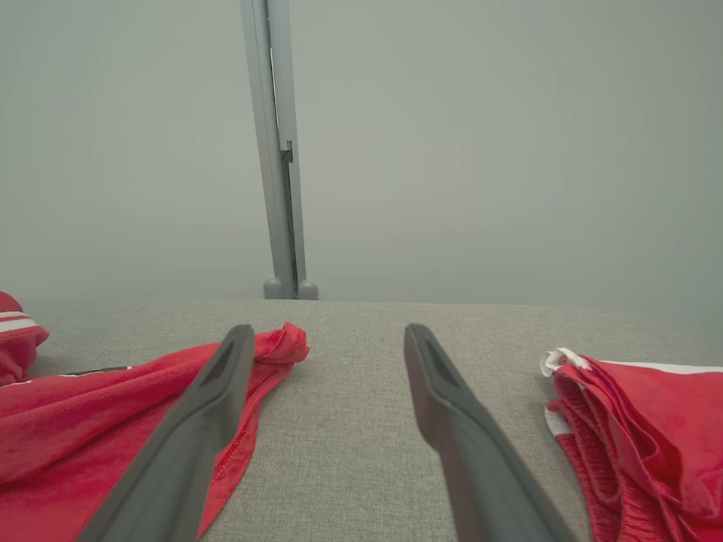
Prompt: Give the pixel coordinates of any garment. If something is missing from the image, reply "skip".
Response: [28, 428]

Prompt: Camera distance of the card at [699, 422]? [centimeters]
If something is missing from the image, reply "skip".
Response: skip

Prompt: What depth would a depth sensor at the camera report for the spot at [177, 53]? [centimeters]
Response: 59.4 cm

